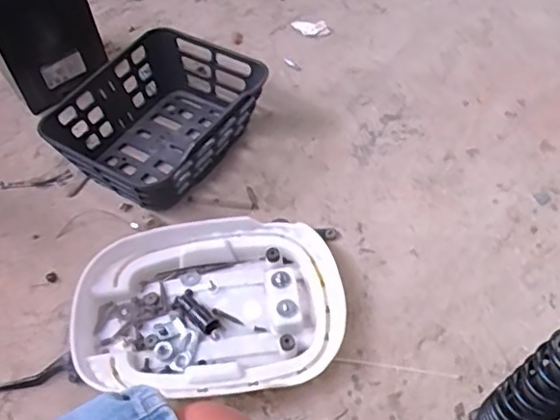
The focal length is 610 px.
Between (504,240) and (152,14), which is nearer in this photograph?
(504,240)

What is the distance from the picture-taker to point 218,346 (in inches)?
32.10

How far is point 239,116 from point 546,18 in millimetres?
719

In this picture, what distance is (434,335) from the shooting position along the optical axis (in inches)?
32.81

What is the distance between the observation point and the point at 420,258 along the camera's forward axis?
3.019ft

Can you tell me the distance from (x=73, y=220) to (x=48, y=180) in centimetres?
11.1

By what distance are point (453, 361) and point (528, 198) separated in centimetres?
32.3

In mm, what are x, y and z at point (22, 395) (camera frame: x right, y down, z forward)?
(-343, 247, 788)

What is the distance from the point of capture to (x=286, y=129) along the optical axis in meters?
1.123

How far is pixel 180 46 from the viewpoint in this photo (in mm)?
1152

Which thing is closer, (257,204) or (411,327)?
(411,327)

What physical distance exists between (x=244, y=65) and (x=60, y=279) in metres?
0.487

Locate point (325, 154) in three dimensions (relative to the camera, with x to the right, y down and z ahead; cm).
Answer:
(7.8, -9.4, 107.0)

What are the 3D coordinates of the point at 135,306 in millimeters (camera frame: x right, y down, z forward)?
(-205, 137, 854)

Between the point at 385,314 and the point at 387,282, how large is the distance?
5.4 centimetres

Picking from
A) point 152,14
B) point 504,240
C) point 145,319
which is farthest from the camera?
point 152,14

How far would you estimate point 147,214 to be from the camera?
3.181 feet

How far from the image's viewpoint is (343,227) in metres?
0.960

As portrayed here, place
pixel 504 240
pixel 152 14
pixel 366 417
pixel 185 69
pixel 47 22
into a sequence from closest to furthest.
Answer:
pixel 366 417 → pixel 504 240 → pixel 47 22 → pixel 185 69 → pixel 152 14

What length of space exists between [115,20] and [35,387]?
2.717 feet

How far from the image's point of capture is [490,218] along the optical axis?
0.965m

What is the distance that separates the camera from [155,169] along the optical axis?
3.427 feet

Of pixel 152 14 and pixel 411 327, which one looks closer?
pixel 411 327
